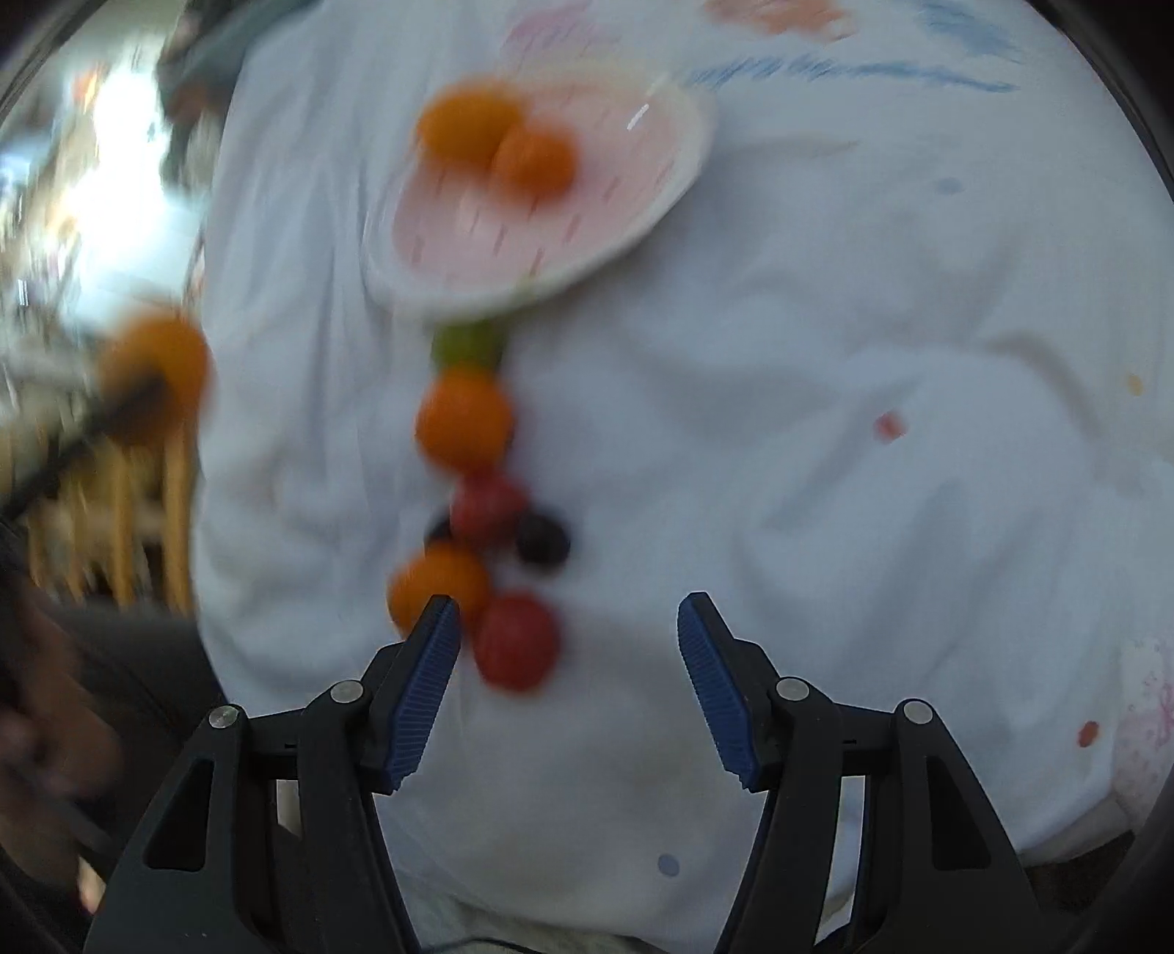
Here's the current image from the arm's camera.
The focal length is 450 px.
* **the red fruit at pixel [517, 642] est. width:** 3.3 centimeters.
* **point-to-point distance the tangerine at pixel [464, 418]–the red fruit at pixel [517, 642]:** 8.6 centimeters.
* **spatial distance the plate at pixel [660, 191] to the green fruit at pixel [466, 345]:** 10.9 centimeters.
